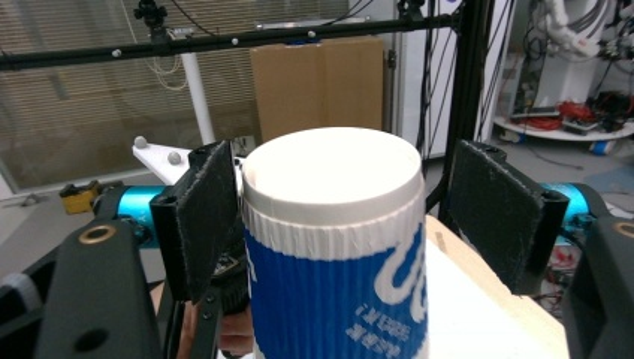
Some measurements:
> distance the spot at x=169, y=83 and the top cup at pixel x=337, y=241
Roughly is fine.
Roughly 2617mm.
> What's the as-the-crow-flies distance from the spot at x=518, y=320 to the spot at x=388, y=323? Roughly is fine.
It's about 508mm.
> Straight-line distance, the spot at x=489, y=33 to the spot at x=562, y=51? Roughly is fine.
Looks like 1581mm.
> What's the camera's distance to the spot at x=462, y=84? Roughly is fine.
About 1206mm.
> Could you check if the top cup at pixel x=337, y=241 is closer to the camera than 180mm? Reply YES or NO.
YES
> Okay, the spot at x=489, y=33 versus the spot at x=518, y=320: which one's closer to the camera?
The spot at x=518, y=320, I think.
